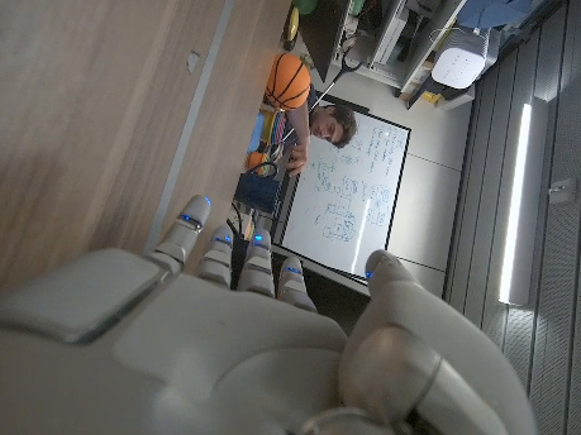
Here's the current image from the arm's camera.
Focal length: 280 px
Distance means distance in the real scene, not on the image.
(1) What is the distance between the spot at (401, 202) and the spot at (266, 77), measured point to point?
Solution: Approximately 1.93 m.
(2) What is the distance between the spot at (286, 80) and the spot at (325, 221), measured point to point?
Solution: Approximately 1.36 m.
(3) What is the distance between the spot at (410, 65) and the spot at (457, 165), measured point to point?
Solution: Approximately 0.87 m.
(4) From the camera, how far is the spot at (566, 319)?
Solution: Approximately 1.25 m.
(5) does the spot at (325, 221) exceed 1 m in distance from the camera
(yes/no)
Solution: Yes.
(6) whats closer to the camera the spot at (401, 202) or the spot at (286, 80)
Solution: The spot at (286, 80).
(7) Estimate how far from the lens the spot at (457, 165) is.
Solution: Approximately 2.29 m.
